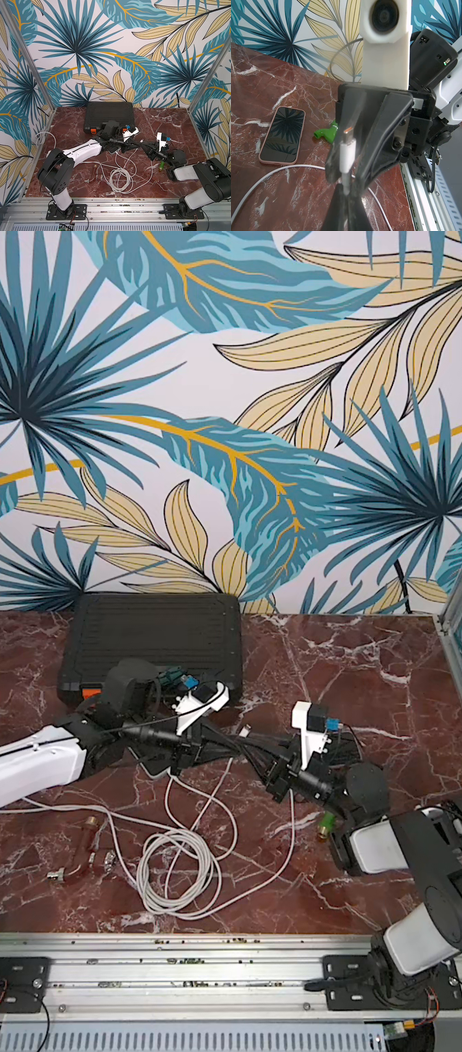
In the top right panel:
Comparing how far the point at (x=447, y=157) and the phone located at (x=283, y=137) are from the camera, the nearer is the phone located at (x=283, y=137).
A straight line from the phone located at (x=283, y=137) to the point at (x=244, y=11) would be 51 centimeters long.
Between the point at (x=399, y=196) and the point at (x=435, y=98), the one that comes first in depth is the point at (x=435, y=98).
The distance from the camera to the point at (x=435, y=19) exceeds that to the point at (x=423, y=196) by 14 centimeters.
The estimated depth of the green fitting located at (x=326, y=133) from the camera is 34 centimeters.
